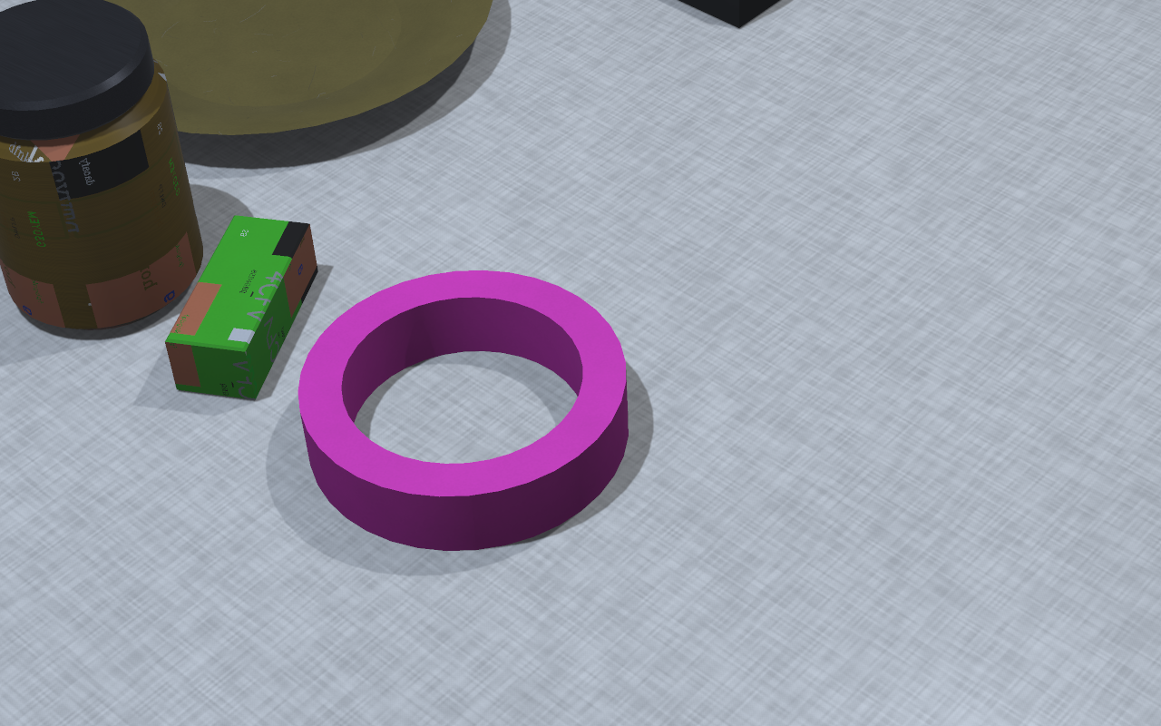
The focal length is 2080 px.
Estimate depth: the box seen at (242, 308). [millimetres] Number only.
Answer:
684
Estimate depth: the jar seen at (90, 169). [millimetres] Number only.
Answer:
663
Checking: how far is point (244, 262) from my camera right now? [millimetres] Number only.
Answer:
701
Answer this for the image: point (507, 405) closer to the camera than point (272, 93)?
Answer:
Yes.
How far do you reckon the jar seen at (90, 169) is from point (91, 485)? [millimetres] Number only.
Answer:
101
